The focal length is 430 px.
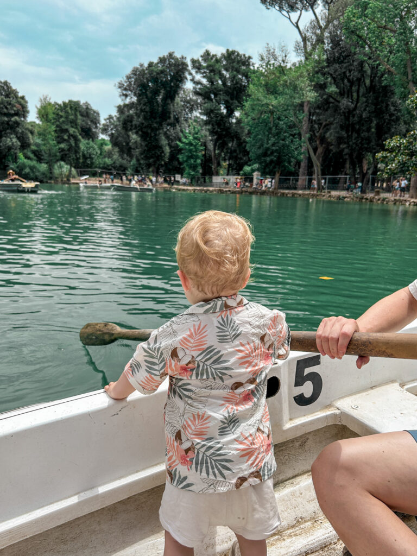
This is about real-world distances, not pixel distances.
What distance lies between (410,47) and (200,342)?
28476 mm

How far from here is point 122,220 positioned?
16.1 metres

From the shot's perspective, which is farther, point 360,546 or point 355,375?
point 355,375

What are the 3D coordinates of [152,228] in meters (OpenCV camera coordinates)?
(-1.85, -1.64, 14.05)

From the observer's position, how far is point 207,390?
123 cm

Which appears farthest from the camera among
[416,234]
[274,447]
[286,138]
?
[286,138]

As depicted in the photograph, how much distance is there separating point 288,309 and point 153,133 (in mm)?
48318

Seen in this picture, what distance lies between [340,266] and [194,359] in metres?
8.08

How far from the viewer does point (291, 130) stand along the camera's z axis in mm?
37062

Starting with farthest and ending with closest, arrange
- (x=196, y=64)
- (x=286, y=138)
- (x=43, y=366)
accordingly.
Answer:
(x=196, y=64) > (x=286, y=138) > (x=43, y=366)

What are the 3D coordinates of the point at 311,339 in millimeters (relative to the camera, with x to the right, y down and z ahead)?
(338, 201, 1401)

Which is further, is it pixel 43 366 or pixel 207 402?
pixel 43 366

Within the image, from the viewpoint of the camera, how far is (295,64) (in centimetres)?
3316

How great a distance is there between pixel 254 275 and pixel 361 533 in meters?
7.01

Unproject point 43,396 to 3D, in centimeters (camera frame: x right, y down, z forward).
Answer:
(-142, 102, 367)

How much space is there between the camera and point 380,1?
78.2 ft

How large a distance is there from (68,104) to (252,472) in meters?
61.5

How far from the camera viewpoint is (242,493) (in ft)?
4.03

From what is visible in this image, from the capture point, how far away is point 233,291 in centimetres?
128

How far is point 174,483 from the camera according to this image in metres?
1.23

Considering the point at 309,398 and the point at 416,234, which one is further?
the point at 416,234

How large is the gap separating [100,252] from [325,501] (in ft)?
29.4

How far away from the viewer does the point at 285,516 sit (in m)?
1.73
